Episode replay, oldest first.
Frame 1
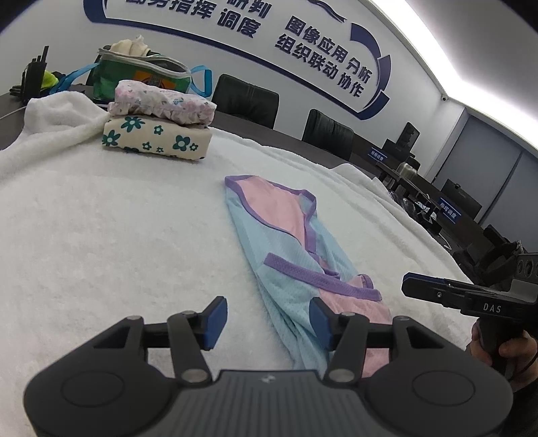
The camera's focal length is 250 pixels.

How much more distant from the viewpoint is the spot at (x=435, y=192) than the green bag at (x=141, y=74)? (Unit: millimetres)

1724

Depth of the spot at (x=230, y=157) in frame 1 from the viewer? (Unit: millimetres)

481

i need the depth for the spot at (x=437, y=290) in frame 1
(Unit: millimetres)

242

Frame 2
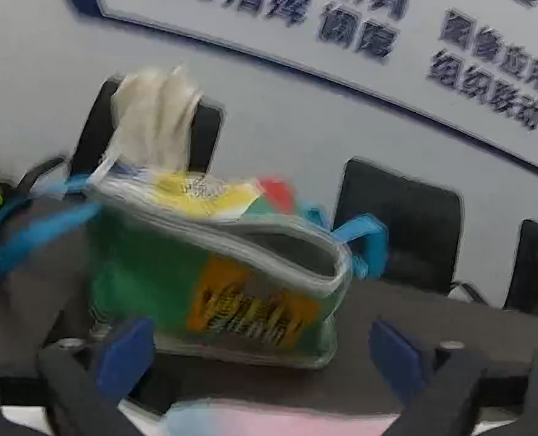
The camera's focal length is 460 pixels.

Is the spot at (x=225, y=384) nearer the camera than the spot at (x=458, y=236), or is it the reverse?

spot at (x=225, y=384)

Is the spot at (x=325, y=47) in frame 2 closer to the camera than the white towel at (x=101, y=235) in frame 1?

no

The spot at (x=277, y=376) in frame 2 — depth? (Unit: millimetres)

466

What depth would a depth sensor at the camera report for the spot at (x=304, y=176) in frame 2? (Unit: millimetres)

2462

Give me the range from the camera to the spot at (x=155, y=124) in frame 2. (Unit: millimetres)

1483

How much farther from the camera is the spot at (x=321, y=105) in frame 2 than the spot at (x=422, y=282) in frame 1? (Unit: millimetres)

2113

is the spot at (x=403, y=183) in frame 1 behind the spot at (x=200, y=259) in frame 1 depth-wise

yes

